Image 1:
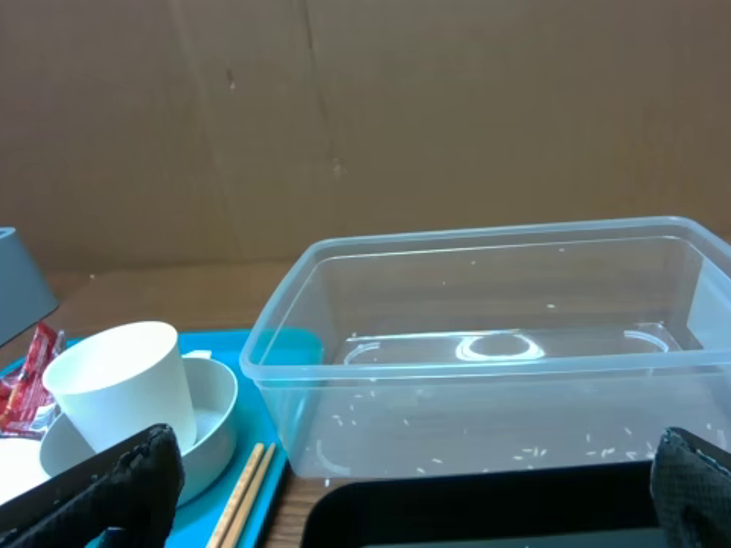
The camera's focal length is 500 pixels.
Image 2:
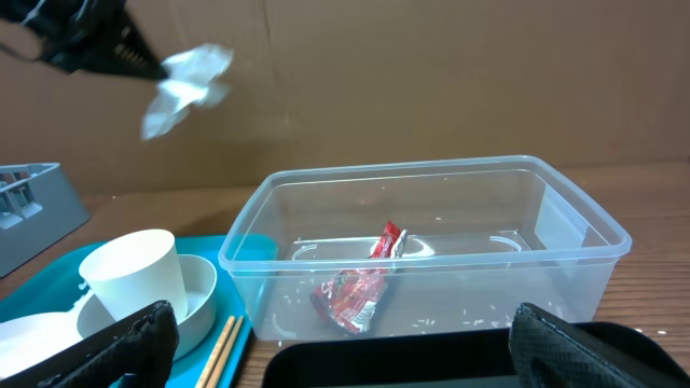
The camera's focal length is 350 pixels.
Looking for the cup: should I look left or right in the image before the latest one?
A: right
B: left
B
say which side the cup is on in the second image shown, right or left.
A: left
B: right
A
